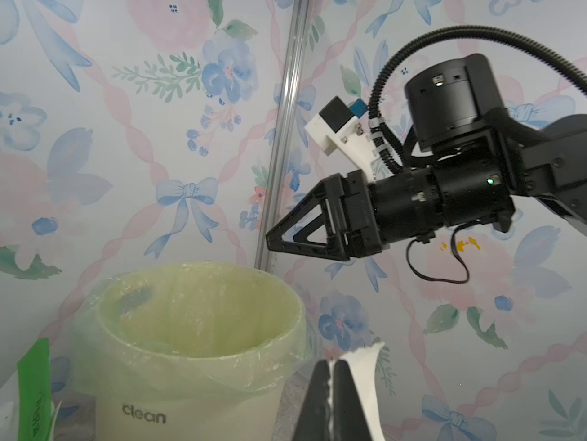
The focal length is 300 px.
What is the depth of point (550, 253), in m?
0.528
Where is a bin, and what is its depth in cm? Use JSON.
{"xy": [190, 335], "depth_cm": 50.6}
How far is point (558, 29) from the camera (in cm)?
51.4
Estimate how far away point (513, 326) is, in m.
0.562
